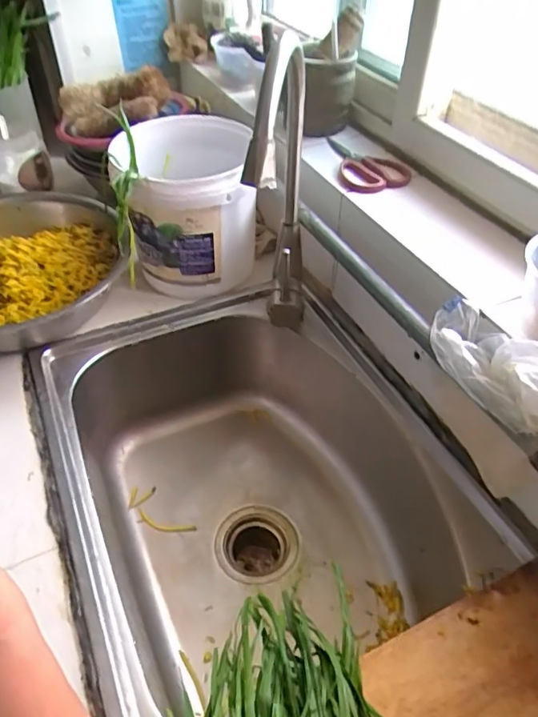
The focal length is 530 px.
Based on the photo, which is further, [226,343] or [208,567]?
[226,343]

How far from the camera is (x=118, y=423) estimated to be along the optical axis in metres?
0.80

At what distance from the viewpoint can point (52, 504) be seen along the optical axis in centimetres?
54.5

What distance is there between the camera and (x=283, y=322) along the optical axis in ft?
2.37

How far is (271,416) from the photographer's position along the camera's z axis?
0.85 metres

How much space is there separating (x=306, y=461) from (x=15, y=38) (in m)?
0.90

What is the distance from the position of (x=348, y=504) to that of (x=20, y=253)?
564mm

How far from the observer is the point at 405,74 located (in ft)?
2.28

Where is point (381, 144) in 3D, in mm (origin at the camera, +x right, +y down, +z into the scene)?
(161, -307, 766)

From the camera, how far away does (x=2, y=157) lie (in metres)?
0.93

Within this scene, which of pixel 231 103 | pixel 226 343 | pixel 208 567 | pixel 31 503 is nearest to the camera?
pixel 31 503

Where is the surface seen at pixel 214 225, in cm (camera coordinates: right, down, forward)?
(-7.0, -17.3, 69.3)

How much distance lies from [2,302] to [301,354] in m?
0.40

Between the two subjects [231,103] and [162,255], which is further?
[231,103]

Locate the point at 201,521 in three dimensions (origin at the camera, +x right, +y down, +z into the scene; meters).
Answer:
(-0.099, 0.238, 0.779)

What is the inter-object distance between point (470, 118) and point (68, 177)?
759mm

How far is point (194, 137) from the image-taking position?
0.78 metres

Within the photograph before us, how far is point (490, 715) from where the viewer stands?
397 mm

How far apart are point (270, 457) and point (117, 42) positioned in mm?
788

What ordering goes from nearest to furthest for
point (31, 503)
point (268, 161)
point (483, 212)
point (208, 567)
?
1. point (268, 161)
2. point (31, 503)
3. point (483, 212)
4. point (208, 567)

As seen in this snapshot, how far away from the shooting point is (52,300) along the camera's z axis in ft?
2.28

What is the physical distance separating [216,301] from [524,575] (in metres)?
0.52

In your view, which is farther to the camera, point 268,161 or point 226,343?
point 226,343
